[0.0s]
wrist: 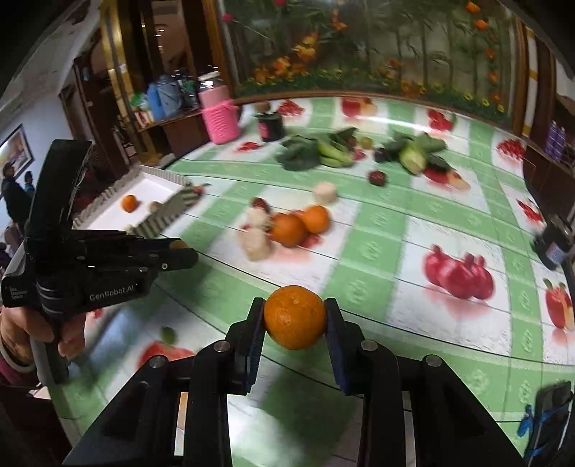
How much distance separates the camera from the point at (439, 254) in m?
It's 0.189 m away.

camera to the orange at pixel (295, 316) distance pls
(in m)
Approximately 0.095 m.

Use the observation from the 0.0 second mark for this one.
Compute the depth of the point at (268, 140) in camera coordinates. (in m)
Estimated at 0.433 m.

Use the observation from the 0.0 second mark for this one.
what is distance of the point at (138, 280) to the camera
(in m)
It's 0.113 m away.

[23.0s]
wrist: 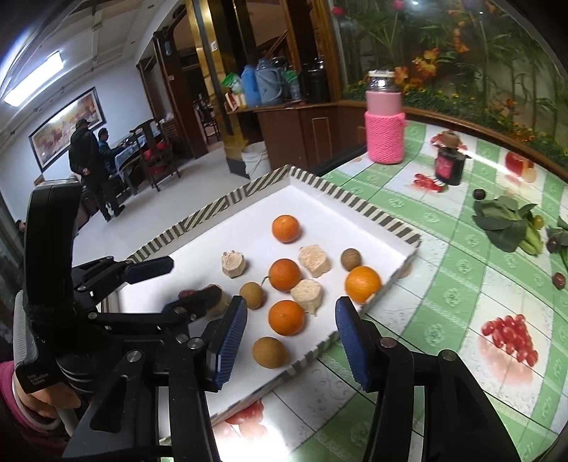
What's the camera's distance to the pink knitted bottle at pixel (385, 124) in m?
About 0.319 m.

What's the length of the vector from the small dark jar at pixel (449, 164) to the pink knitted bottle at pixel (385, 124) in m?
Straight line: 0.132 m.

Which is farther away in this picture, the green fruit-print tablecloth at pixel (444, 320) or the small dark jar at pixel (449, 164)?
The small dark jar is farther.

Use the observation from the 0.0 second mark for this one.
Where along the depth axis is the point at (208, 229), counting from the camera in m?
Approximately 0.258 m.

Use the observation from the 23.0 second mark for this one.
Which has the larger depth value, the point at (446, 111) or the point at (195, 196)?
The point at (195, 196), by depth.

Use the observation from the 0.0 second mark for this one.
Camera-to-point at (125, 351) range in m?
0.151 m or so.

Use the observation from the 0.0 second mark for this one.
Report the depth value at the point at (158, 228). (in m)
About 0.261 m.

